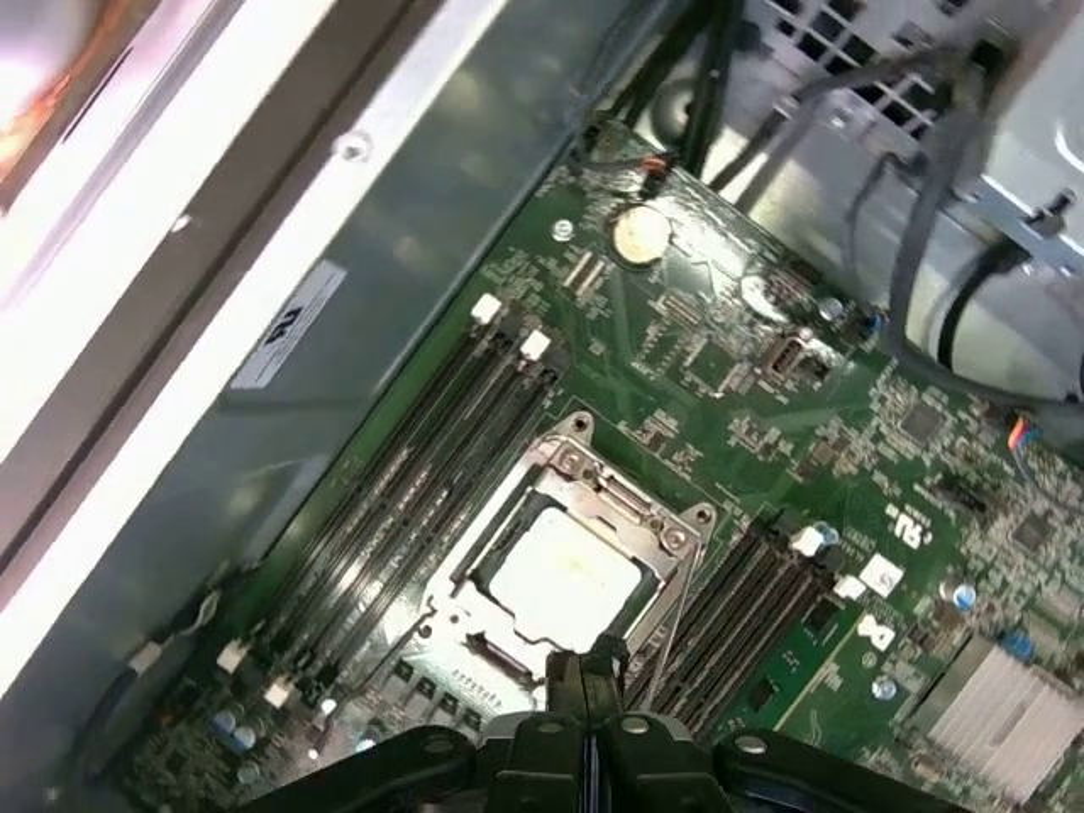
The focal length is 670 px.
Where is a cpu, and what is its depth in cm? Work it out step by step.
Pixel: (559, 575)
Opposite edges: (512, 550), (610, 622)
Size in the image = √((610 - 512)² + (622 - 550)²) = 122 px
Real size ≈ 4.4 cm
Depth = focal length · real size / size in the image = 670 · 4.4 / 122 = 24.2 cm
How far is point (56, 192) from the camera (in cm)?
25.9
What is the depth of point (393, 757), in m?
0.100
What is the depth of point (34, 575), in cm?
9.3
